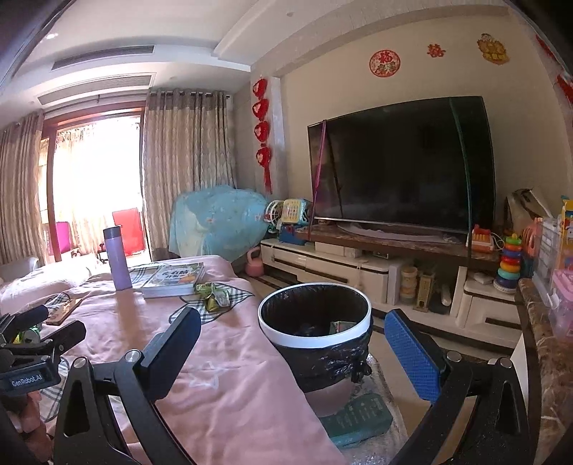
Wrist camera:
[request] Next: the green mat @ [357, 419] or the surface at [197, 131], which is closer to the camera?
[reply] The green mat @ [357, 419]
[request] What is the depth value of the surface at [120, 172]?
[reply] Approx. 201.1 cm
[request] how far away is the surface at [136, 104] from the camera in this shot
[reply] Approx. 157.8 cm
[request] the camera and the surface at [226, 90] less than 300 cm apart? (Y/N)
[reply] Y
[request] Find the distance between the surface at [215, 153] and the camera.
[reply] Approx. 222.0 cm
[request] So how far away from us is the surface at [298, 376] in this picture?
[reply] Approx. 28.1 cm
